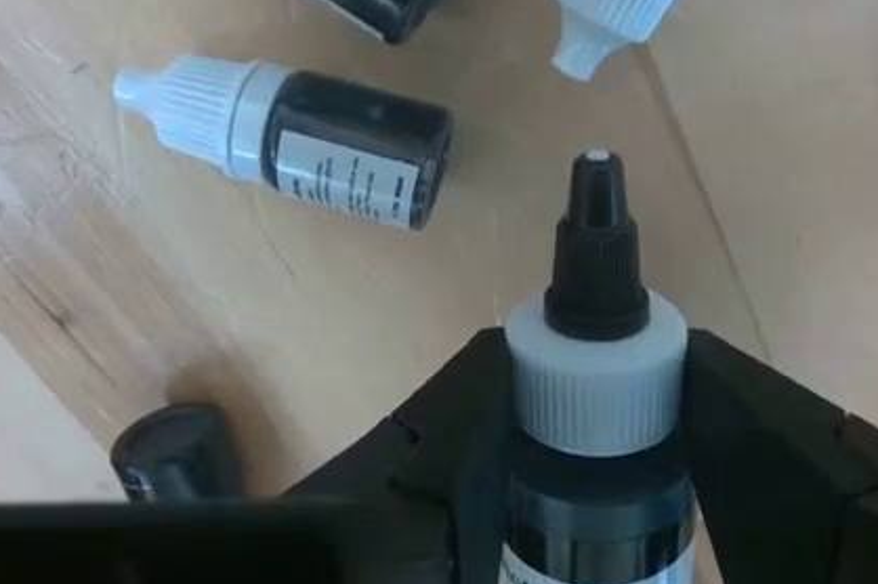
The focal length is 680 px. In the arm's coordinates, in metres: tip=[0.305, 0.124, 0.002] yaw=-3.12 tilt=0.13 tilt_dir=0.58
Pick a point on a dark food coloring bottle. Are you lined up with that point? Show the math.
Dark food coloring bottle: at (599, 482)
Spot straight below the gripper: (594, 354)
Error right in the picture ≈ 0.001 m
Error up in the picture ≈ -0.008 m
Picture right, in the arm's axes = (cos(yaw), sin(yaw)) = (cos(-3.12), sin(-3.12)) = (-1.000, -0.022)
Picture up, in the arm's axes = (-sin(yaw), cos(yaw)) = (0.022, -1.000)
Move = error right * picture right + error up * picture up = 0.001 * (-1.000, -0.022) + (-0.008) * (0.022, -1.000) = (-0.001, 0.008) m
Target = tip + move = (0.305, 0.124) + (-0.001, 0.008) = (0.304, 0.132) m
Length of the move = sqrt((-0.001)^2 + 0.008^2) = 0.008 m
Lined up (within 0.02 m)? 0.008 < 0.02, so yes
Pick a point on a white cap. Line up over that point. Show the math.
White cap: at (206, 99)
Spot straight below the gripper: (594, 354)
Error right in the picture ≈ -0.056 m
Error up in the picture ≈ 0.040 m
Picture right, in the arm's axes = (cos(yaw), sin(yaw)) = (cos(-3.12), sin(-3.12)) = (-1.000, -0.022)
Picture up, in the arm's axes = (-sin(yaw), cos(yaw)) = (0.022, -1.000)
Move = error right * picture right + error up * picture up = -0.056 * (-1.000, -0.022) + 0.040 * (0.022, -1.000) = (0.057, -0.039) m
Target = tip + move = (0.305, 0.124) + (0.057, -0.039) = (0.362, 0.085) m
Length of the move = sqrt(0.057^2 + (-0.039)^2) = 0.069 m
Lined up already (within 0.02 m)? 0.069 >= 0.02, so no
